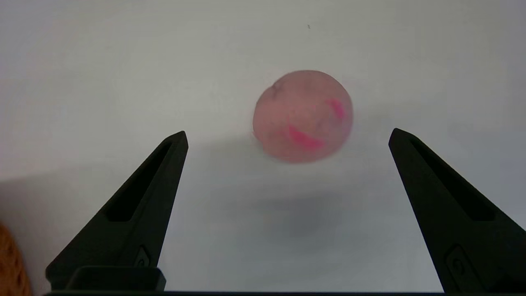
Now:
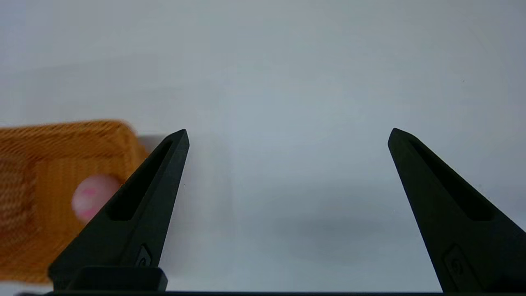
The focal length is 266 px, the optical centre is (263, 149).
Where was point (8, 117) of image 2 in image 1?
out of view
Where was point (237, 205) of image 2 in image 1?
[174, 262]
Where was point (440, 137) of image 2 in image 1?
[448, 104]
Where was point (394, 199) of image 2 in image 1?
[400, 200]
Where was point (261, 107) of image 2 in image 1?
[180, 97]
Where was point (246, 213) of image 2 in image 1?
[192, 270]
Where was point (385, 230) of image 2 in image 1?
[394, 244]
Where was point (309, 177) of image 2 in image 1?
[280, 195]
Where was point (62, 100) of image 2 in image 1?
out of view
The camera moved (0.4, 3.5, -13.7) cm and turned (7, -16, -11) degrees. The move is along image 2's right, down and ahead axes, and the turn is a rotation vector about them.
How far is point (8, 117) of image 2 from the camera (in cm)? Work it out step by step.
Same point in image 1: out of view, so can't triangulate
Depth by eye ≈ 46.0 cm
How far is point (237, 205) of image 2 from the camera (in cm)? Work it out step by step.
Same point in image 1: (174, 262)
Lens distortion: small
Corrected for the turn = (174, 262) rotated by (-7, 16, 11) degrees = (226, 281)
Shift in y = 281 − 205 = 76 px
Pixels from centre = 281 − 149 = 132 px
Depth = (focal length × move down − pixels from centre × move ahead) / shift = (266 × 3.5 − 132 × (-13.7)) / 76 = (931 − (-1808.4)) / 76 = 2739.4 / 76 = 36.0 cm
